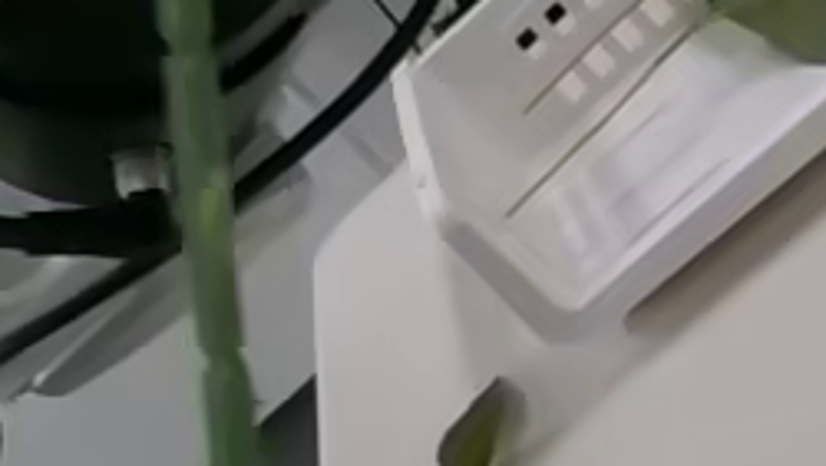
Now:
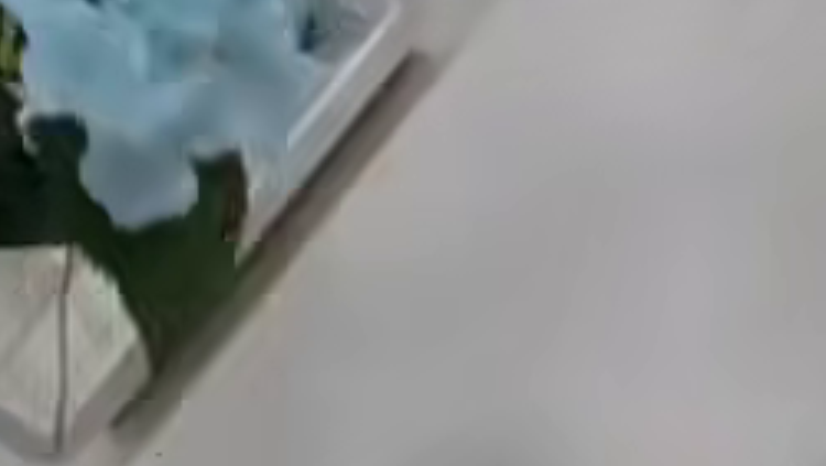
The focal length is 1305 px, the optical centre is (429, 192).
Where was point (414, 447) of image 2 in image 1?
out of view
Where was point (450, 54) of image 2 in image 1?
out of view
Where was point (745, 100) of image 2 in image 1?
out of view
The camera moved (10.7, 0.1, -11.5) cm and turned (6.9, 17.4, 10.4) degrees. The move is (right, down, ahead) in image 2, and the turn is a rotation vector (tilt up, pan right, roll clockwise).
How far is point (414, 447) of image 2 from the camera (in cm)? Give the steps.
Match in image 1: out of view, so can't triangulate
Depth by eye ≈ 57.1 cm
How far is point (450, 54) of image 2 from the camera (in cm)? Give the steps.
Match in image 1: out of view, so can't triangulate
Depth by eye ≈ 78.4 cm
